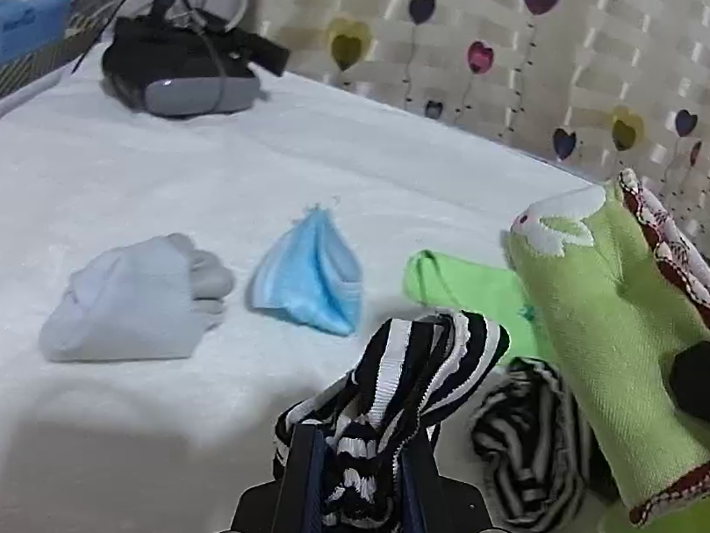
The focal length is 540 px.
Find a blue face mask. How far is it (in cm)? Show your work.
Position in the image: (309, 275)
Endpoints: (269, 252), (360, 282)
Size in pixels = √((360 − 269)² + (282 − 252)²) = 96 px
True size ≈ 5.1 cm
Depth = focal length × true size ÷ size in pixels = 540 × 5.1 ÷ 96 = 28.7 cm
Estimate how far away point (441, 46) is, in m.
0.70
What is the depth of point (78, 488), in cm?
17.5
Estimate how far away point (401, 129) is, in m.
0.56
